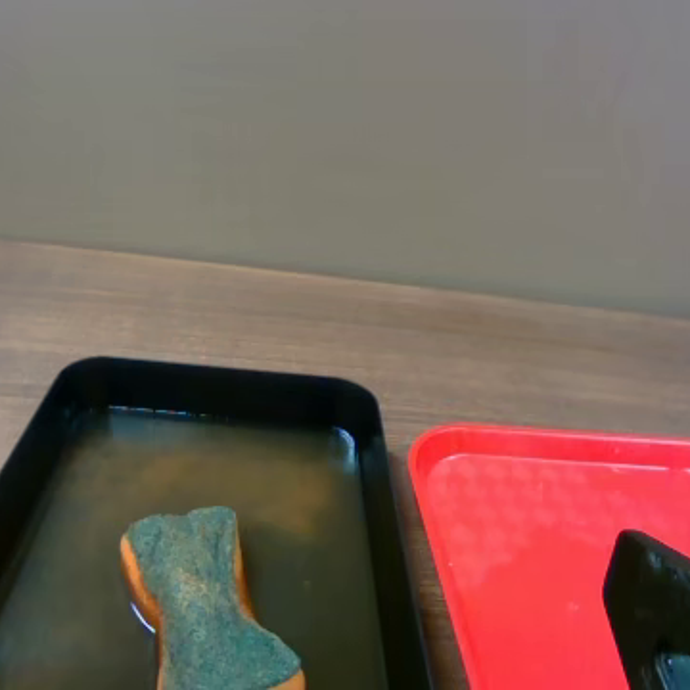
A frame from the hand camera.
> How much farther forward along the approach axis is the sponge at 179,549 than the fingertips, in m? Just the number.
0.131
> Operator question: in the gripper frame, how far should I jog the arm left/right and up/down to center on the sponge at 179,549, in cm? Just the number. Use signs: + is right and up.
[-5.0, -12.3]
